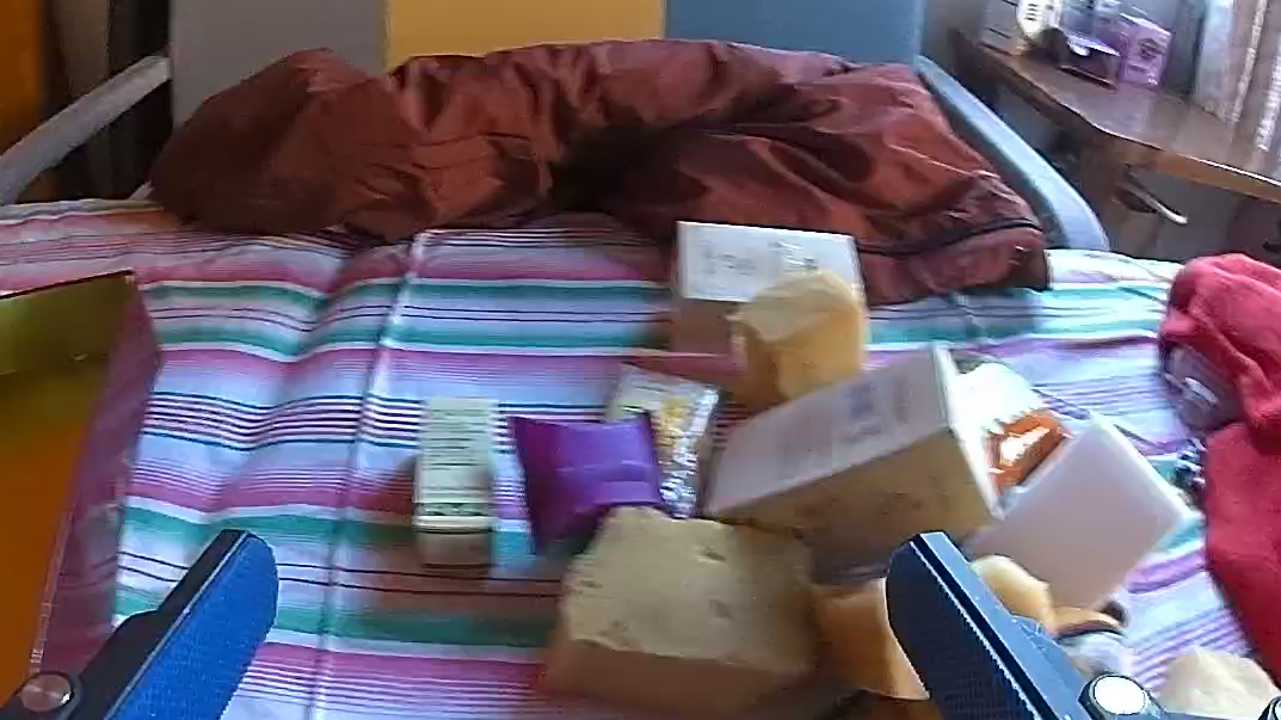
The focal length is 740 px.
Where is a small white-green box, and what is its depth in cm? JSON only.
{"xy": [456, 479], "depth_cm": 27.4}
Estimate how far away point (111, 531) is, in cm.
25.0
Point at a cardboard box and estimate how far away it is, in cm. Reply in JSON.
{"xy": [858, 450], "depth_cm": 23.3}
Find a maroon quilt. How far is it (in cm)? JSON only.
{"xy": [608, 139], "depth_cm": 47.9}
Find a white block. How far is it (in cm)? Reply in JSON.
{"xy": [1081, 512], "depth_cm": 21.7}
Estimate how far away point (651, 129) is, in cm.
47.3
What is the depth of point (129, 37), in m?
1.013
